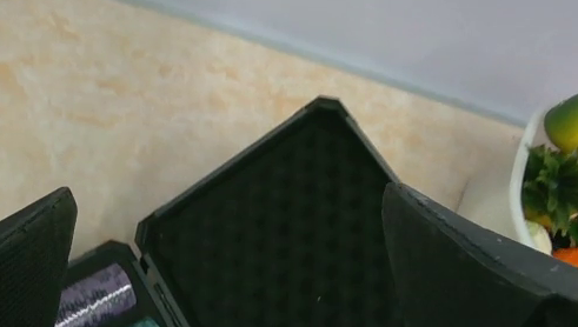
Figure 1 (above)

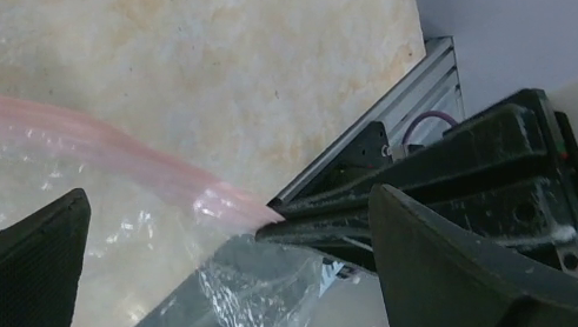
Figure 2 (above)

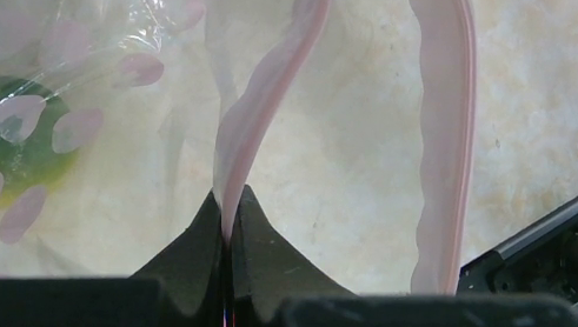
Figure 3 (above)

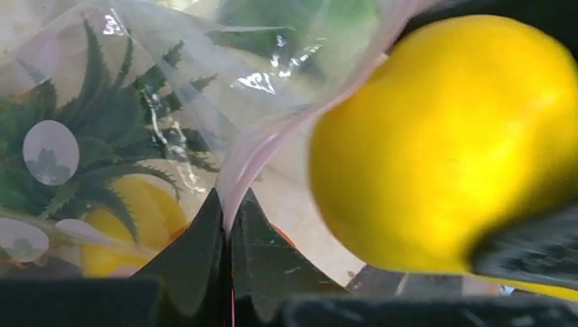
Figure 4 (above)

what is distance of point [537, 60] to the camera roughly 119 millimeters
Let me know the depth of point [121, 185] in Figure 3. roughly 347 millimeters
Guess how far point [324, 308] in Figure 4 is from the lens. roughly 34 millimeters
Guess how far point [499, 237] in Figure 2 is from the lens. roughly 203 millimeters
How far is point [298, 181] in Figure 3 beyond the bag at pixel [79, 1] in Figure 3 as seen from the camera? roughly 75 millimeters
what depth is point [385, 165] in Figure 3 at roughly 436 millimeters
